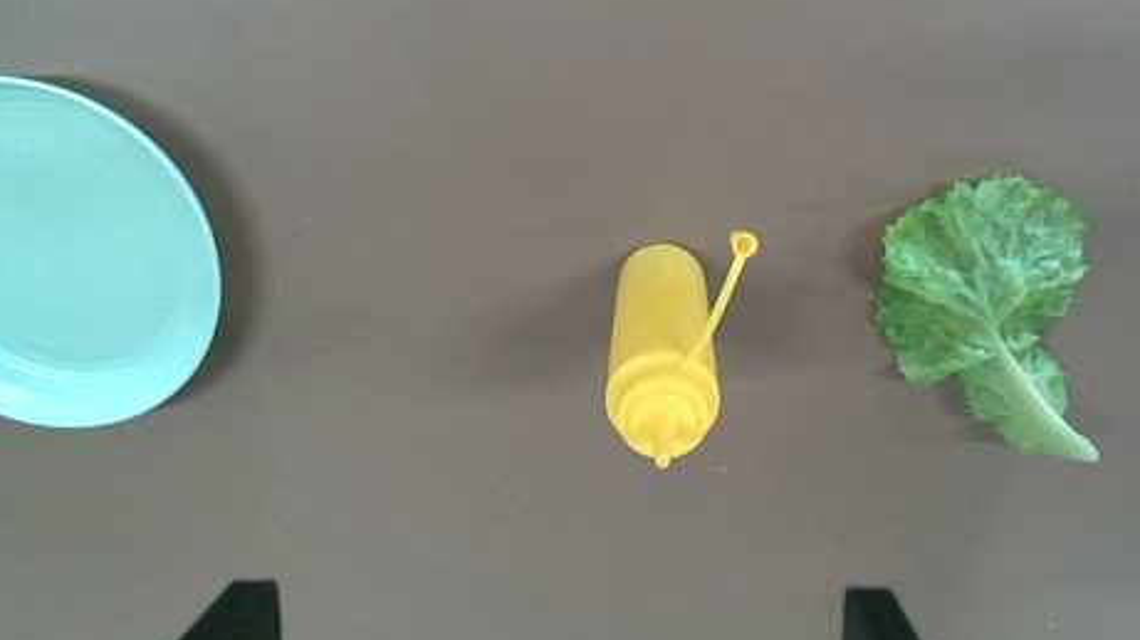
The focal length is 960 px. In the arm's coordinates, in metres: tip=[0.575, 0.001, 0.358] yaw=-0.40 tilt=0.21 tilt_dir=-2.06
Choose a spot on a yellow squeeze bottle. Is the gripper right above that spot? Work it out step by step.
Yellow squeeze bottle: at (663, 391)
Going straight down, the gripper lands at: (619, 157)
Error right in the image ≈ 0.020 m
Error up in the image ≈ -0.063 m
Image right, in the arm's axes = (cos(yaw), sin(yaw)) = (cos(-0.40), sin(-0.40)) = (0.921, -0.389)
Image up, in the arm's axes = (-sin(yaw), cos(yaw)) = (0.389, 0.921)
Move = error right × image right + error up × image up = 0.020 × (0.921, -0.389) + (-0.063) × (0.389, 0.921) = (-0.006, -0.066) m
Goal = tip + move = (0.575, 0.001) + (-0.006, -0.066) = (0.569, -0.065) m
Distance to move = √((-0.006)² + (-0.066)²) = 0.066 m
Lined up (within 0.02 m)? 0.066 ≥ 0.02, so no
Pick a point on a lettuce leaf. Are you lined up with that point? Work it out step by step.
Lettuce leaf: at (982, 270)
Going straight down, the gripper lands at: (619, 157)
Error right in the image ≈ 0.189 m
Error up in the image ≈ -0.057 m
Image right, in the arm's axes = (cos(yaw), sin(yaw)) = (cos(-0.40), sin(-0.40)) = (0.921, -0.389)
Image up, in the arm's axes = (-sin(yaw), cos(yaw)) = (0.389, 0.921)
Move = error right × image right + error up × image up = 0.189 × (0.921, -0.389) + (-0.057) × (0.389, 0.921) = (0.152, -0.126) m
Goal = tip + move = (0.575, 0.001) + (0.152, -0.126) = (0.727, -0.125) m
Distance to move = √(0.152² + (-0.126)²) = 0.197 m
Lined up (within 0.02 m)? 0.197 ≥ 0.02, so no
